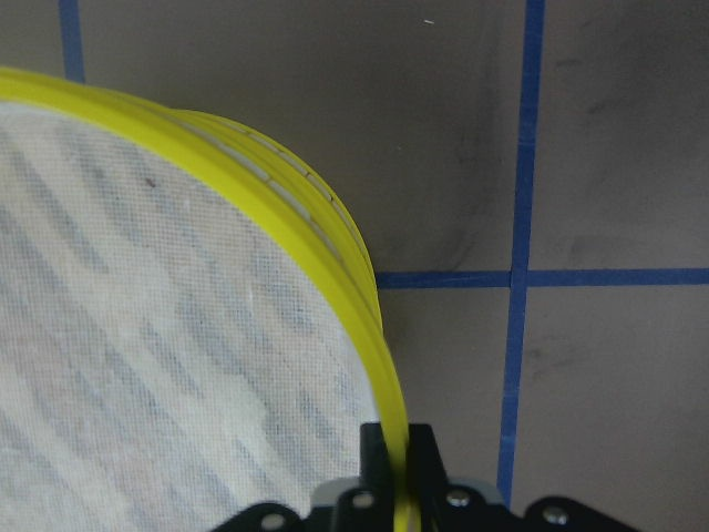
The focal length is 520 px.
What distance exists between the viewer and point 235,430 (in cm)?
20.5

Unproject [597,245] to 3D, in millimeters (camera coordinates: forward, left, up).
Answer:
(332, -155, 13)

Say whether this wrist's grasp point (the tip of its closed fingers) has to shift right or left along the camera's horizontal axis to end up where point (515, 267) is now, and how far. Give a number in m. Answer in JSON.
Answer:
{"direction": "right", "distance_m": 0.091}

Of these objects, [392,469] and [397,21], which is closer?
[392,469]

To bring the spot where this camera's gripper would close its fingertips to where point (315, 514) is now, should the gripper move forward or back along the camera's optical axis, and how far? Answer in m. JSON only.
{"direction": "back", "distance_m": 0.045}

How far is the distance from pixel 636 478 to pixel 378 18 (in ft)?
1.18

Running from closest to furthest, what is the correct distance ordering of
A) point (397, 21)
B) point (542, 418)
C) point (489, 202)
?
point (397, 21), point (489, 202), point (542, 418)

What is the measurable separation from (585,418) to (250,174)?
319 mm

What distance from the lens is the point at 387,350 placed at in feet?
0.49

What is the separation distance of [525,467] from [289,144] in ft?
0.91

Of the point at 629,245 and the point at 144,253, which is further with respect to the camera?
the point at 629,245

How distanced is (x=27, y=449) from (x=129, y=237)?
0.335 ft

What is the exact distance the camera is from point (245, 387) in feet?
0.67

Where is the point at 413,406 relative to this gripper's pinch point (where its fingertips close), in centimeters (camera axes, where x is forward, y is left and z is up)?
(19.6, -2.8, -3.9)

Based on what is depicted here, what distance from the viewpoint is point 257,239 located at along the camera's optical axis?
0.590ft

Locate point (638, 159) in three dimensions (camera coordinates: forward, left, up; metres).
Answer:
(0.320, -0.176, 0.067)

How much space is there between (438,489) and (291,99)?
254 millimetres

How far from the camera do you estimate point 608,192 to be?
1.065 feet

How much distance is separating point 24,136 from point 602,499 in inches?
16.26

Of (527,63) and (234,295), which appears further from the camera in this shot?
(527,63)

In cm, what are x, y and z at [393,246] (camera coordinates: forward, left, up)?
(33.2, -2.4, 1.3)

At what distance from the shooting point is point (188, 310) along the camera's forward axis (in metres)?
0.20

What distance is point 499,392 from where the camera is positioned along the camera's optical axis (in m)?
0.35

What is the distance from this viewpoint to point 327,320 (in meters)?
0.19

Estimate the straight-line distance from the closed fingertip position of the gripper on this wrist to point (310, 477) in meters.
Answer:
0.06

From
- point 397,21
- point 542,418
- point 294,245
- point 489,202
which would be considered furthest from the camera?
point 542,418

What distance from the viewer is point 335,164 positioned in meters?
0.32
